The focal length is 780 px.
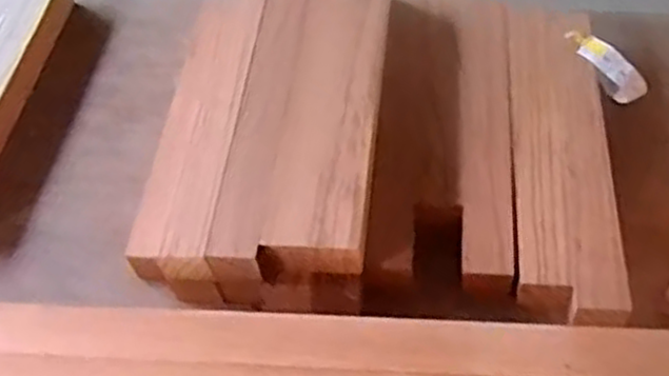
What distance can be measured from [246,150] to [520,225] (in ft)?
0.895

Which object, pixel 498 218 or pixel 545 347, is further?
pixel 498 218

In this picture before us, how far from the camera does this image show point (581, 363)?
61.8 cm

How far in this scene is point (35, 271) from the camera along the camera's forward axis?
0.814 metres

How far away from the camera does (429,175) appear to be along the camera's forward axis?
31.23 inches

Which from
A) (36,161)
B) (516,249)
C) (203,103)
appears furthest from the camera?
(36,161)

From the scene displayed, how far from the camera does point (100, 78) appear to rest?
978mm

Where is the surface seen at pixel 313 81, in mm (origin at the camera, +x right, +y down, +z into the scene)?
(-22, -111, 802)

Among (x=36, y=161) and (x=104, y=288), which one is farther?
(x=36, y=161)

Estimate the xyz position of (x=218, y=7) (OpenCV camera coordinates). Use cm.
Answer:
(-13.4, -21.0, 89.7)

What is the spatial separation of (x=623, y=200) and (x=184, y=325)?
0.452 m

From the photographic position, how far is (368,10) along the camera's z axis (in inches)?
32.85

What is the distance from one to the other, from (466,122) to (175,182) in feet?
0.992

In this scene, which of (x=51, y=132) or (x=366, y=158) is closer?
(x=366, y=158)

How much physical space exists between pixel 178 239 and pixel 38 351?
0.145 m

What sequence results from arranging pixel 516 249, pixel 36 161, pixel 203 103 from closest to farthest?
1. pixel 516 249
2. pixel 203 103
3. pixel 36 161

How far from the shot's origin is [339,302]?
73.7cm

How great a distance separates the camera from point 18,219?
2.935 ft

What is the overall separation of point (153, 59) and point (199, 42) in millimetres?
151

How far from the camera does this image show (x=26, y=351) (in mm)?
657

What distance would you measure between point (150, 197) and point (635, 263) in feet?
1.571

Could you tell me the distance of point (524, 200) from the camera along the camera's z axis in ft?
2.472

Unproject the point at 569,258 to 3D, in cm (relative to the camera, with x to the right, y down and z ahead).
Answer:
(21.5, 6.4, 71.6)
